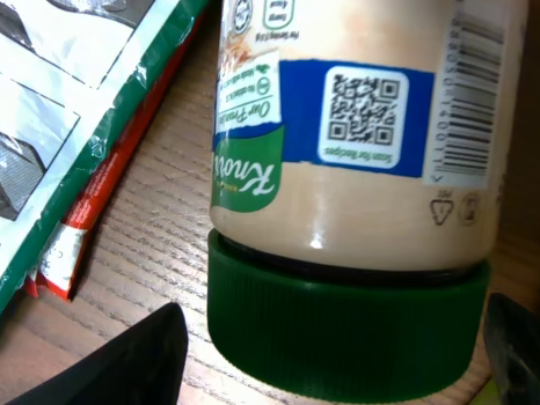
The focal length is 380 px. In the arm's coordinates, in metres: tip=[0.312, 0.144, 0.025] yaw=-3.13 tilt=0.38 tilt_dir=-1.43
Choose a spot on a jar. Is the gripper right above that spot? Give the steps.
Jar: pixel (367, 82)
Where the gripper would land: (326, 333)
Offset right in the image ≈ 0.009 m
Offset up in the image ≈ 0.054 m
Image right, in the arm's axes = (cos(yaw), sin(yaw)) = (cos(-3.13), sin(-3.13)) = (-1.000, -0.012)
Image up, in the arm's axes = (-sin(yaw), cos(yaw)) = (0.012, -1.000)
Move = offset right × image right + offset up × image up = 0.009 × (-1.000, -0.012) + 0.054 × (0.012, -1.000) = (-0.008, -0.054) m
Target = tip + move = (0.312, 0.144) + (-0.008, -0.054) = (0.304, 0.090) m
Length of the move = √((-0.008)² + (-0.054)²) = 0.055 m
Lined up (within 0.02 m)? 0.055 ≥ 0.02, so no
